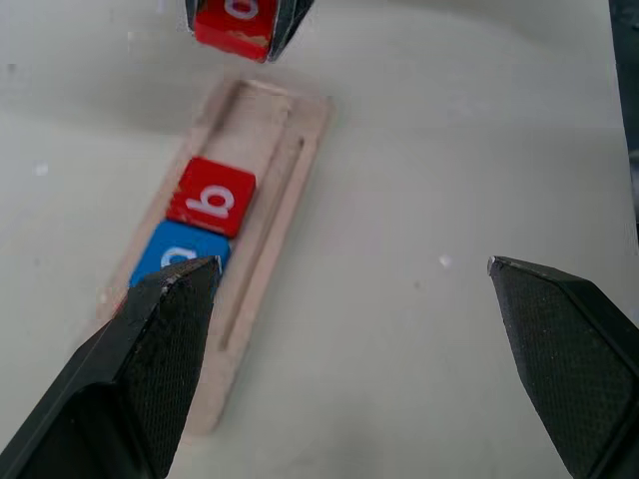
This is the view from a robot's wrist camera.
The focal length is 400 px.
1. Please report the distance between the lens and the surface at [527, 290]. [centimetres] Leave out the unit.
8.5
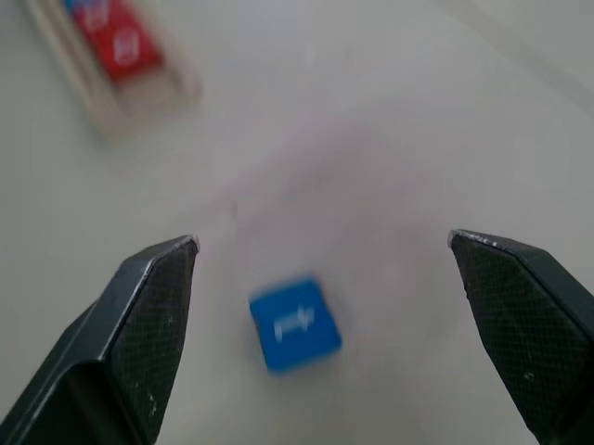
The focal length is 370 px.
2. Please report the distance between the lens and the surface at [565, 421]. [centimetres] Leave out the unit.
6.2
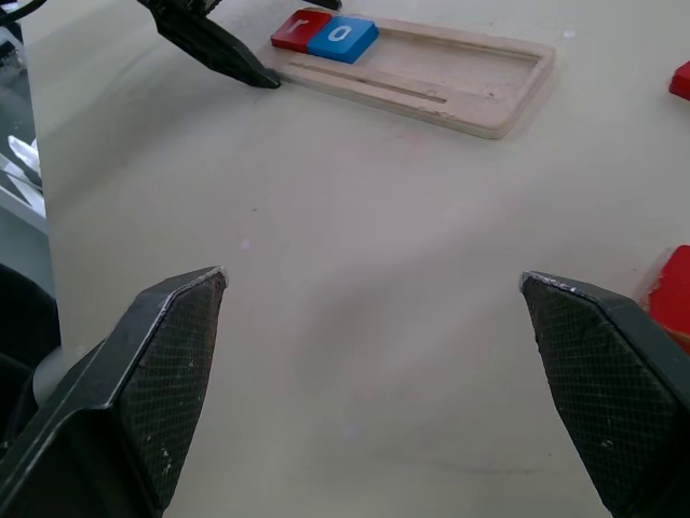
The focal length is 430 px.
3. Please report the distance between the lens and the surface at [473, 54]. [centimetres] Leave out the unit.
21.7
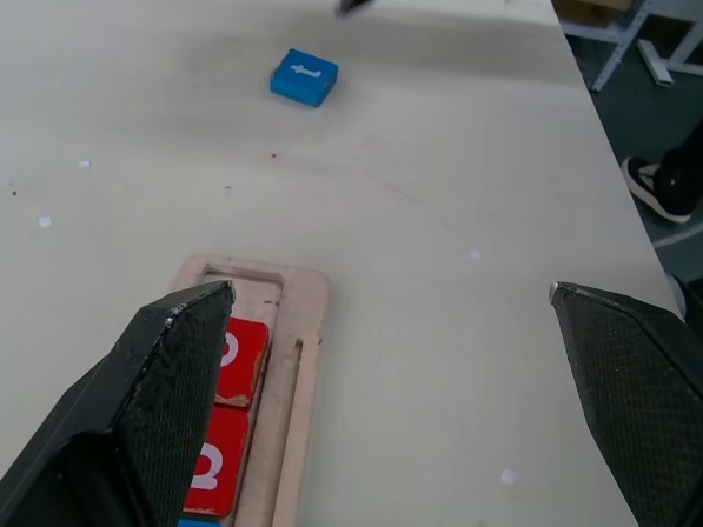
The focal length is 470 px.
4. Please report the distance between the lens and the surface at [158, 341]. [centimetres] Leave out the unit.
6.8
